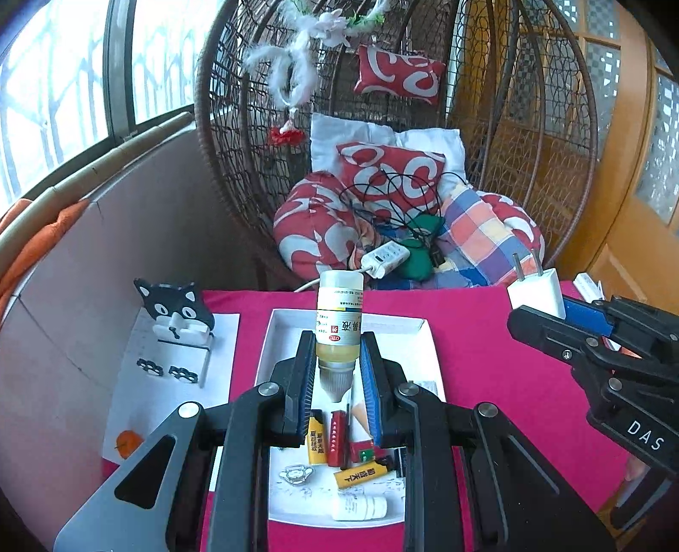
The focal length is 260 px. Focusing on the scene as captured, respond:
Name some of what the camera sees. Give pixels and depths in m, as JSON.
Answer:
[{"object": "power strip", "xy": [384, 257], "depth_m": 0.537}, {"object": "cat-shaped phone stand", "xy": [175, 314], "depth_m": 0.350}, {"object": "white tray", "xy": [396, 343], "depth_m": 0.427}, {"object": "adapter", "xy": [537, 295], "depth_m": 0.107}, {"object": "magenta cloth", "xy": [489, 361], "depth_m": 0.404}, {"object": "wicker egg chair", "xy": [425, 122], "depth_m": 0.852}]

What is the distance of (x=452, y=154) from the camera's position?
80.5 centimetres

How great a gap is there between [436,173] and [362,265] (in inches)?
20.12

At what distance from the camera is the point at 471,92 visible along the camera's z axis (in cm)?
78.7

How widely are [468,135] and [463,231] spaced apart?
0.458 m

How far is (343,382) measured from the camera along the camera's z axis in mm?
115

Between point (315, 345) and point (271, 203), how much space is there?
22.71 inches

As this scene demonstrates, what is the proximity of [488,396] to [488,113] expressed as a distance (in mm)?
935

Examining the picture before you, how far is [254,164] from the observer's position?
0.548 m

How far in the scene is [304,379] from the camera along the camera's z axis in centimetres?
9.1

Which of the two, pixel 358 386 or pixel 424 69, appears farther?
pixel 424 69

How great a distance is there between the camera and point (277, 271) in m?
0.484

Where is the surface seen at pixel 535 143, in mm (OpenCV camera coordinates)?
(641, -433, 595)

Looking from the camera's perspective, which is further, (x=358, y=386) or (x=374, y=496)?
(x=358, y=386)

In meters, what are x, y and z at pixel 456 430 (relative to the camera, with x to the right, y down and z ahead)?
(0.037, 0.048, 0.066)

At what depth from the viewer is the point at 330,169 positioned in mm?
768

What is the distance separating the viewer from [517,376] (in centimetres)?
38.0

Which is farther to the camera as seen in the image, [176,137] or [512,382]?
[176,137]
